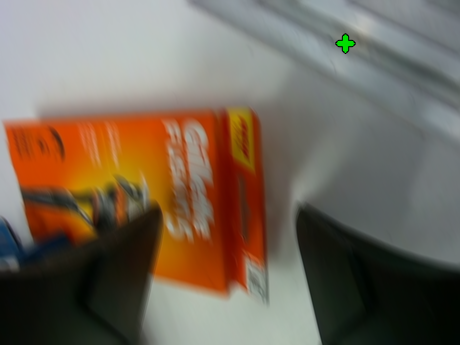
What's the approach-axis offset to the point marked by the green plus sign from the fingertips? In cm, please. about 5 centimeters
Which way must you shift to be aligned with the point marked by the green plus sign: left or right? right
